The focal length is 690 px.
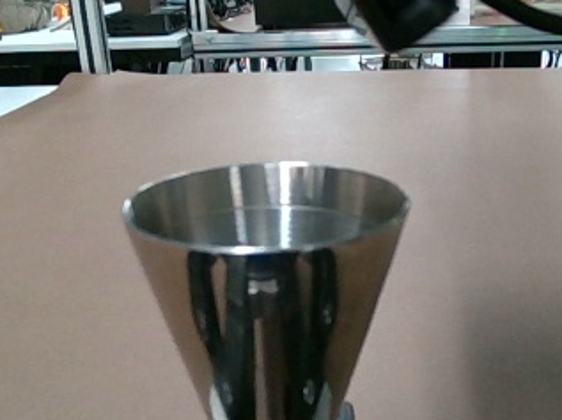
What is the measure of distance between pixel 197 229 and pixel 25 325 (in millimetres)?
317

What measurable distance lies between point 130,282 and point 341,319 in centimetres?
36.7

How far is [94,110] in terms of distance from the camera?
3.146 ft

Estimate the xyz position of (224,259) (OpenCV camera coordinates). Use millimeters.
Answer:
(-8, 7, 101)

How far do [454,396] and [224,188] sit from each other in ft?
0.737

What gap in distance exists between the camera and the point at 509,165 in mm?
638

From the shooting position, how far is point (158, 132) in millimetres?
827

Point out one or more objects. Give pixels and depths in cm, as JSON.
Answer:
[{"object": "jigger", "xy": [266, 280], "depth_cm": 10.2}]

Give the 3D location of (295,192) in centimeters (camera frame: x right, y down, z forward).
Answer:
(0.3, -0.4, 14.3)

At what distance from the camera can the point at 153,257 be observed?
0.109m

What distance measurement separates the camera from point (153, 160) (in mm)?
725

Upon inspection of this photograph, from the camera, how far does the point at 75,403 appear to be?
341mm

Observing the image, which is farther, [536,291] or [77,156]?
[77,156]

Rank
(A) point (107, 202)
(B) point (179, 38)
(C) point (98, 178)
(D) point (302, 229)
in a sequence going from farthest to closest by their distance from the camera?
(B) point (179, 38)
(C) point (98, 178)
(A) point (107, 202)
(D) point (302, 229)

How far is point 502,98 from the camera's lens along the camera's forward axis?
90.2 cm

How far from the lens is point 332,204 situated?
0.458 feet

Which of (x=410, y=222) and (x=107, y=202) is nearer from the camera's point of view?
(x=410, y=222)

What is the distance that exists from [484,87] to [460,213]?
1.609ft
